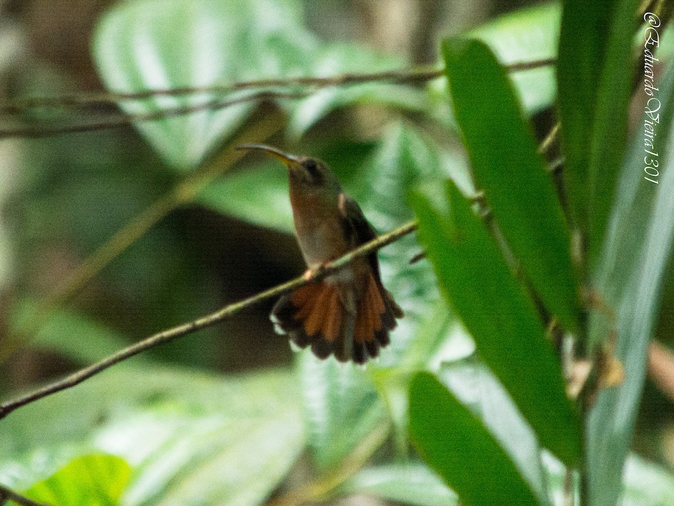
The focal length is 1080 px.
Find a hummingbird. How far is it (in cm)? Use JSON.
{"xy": [344, 291], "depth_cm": 45.1}
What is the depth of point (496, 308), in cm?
30.3
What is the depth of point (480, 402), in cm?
33.9
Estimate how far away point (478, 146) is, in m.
0.309
